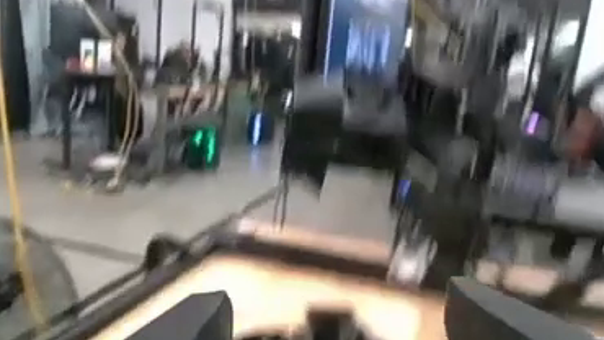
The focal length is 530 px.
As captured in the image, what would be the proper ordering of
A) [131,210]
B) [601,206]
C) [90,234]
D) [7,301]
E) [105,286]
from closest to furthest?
1. [601,206]
2. [7,301]
3. [105,286]
4. [90,234]
5. [131,210]

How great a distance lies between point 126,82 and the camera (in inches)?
180.96

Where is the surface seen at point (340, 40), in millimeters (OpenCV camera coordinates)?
(90, -307, 1286)

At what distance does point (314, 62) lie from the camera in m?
1.253

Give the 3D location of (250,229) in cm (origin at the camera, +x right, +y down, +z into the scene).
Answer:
(-9.4, 10.9, 95.9)

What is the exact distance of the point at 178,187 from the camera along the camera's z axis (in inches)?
194.44

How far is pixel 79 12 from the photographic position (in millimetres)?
4788

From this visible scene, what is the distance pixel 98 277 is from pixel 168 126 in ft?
8.045

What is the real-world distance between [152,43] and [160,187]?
136.9cm

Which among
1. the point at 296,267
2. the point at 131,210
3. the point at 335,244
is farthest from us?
the point at 131,210

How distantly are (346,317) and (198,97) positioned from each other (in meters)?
4.740

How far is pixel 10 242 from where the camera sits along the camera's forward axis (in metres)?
1.763

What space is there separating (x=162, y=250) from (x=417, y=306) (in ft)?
1.276

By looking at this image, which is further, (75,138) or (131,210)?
(75,138)

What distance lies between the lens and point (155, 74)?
5.068m

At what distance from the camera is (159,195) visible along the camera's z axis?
4.621 m

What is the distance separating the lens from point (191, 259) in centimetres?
79.6

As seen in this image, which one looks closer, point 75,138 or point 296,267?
point 296,267

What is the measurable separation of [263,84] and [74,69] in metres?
1.769

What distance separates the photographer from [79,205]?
4.140m

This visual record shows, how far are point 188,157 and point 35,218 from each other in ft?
5.982

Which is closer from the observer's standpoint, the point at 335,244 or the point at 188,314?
the point at 188,314

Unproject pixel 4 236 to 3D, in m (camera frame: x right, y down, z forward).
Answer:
(-1.027, 0.228, 1.769)
